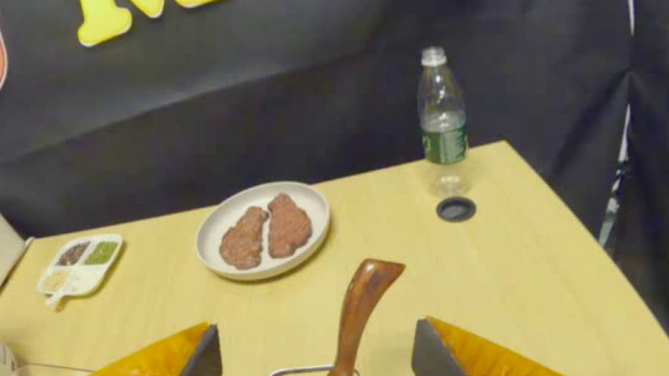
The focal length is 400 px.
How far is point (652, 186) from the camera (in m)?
0.677
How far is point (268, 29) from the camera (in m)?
0.662
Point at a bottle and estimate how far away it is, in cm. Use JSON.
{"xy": [441, 115], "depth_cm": 49.4}
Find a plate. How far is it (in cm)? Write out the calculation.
Pixel: (208, 237)
Edge pixels: (196, 253), (328, 209)
Size in the image = √((328 − 196)² + (253 − 209)²) = 139 px
Real size ≈ 20.7 cm
Distance from the camera = focal length × real size ÷ size in the image = 400 × 20.7 ÷ 139 = 59.6 cm
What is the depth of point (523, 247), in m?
0.421
